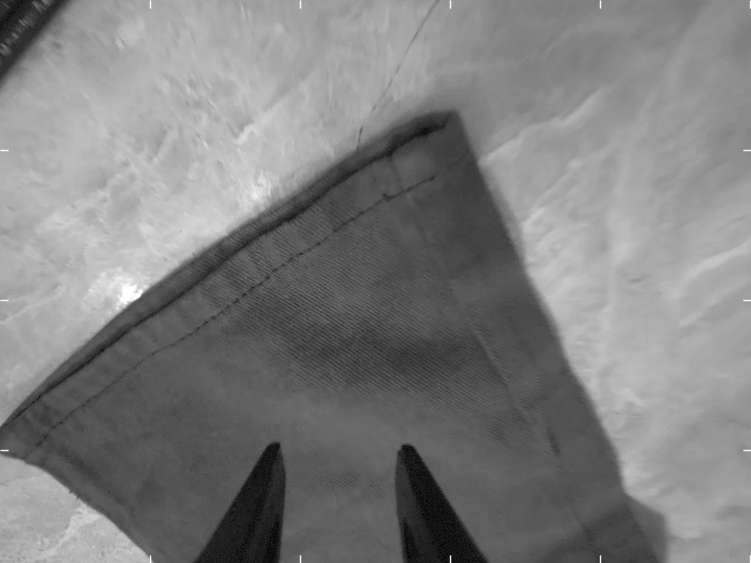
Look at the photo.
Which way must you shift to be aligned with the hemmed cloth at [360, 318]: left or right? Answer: right
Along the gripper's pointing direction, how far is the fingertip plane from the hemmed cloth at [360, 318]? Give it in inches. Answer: 2.0
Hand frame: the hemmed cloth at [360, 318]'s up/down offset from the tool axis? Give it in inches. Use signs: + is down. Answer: -0.3
